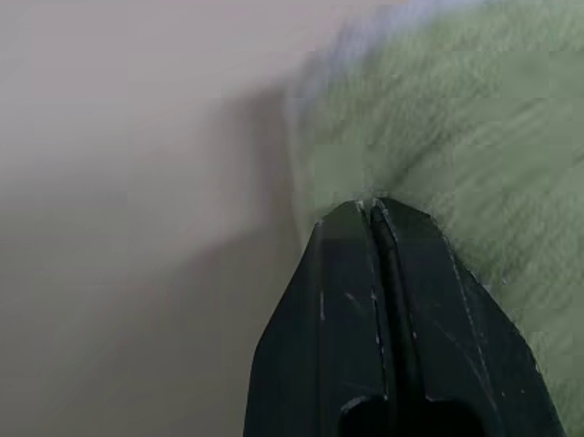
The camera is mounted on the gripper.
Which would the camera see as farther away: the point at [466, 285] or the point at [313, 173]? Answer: point at [313, 173]
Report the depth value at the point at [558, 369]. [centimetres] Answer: 7.7
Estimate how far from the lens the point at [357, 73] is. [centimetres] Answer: 10.1
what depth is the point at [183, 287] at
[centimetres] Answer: 10.4
